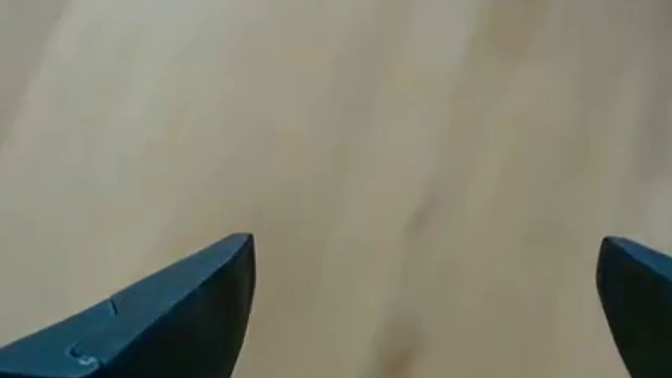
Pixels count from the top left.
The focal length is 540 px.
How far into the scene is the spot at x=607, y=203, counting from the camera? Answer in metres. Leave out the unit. 0.373
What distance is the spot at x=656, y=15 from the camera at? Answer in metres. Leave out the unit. 0.394
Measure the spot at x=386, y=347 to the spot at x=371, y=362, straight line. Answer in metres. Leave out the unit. 0.013
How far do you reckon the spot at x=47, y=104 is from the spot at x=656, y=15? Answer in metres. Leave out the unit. 0.423
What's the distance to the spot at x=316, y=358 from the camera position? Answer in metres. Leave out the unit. 0.326
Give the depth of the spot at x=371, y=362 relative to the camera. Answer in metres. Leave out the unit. 0.332
